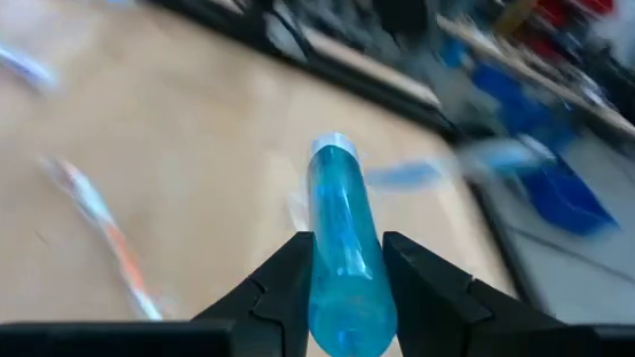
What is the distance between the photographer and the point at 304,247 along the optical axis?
3.59 inches

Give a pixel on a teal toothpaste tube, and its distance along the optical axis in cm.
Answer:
[343,250], 8.9 cm

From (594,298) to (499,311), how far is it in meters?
2.799

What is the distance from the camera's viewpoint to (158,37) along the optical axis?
0.447 m

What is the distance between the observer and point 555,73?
238.5cm

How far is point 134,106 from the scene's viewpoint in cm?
34.5

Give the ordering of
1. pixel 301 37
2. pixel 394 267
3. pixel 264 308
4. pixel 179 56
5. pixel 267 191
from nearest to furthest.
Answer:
pixel 264 308 < pixel 394 267 < pixel 267 191 < pixel 179 56 < pixel 301 37

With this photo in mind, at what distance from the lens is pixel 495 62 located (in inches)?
83.53

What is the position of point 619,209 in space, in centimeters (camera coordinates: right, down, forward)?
(287.3, 30.0, 353.2)

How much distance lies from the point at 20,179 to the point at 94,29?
23.2 centimetres

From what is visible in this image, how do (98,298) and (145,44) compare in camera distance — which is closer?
(98,298)

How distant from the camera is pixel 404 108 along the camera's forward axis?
0.603 meters

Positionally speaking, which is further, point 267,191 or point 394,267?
point 267,191

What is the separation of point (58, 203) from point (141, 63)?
0.679ft

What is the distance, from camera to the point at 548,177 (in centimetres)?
271.8

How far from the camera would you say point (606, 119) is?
7.473 feet

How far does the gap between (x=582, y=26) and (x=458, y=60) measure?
1348mm

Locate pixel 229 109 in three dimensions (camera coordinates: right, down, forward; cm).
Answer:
(-9.9, -7.7, 41.3)
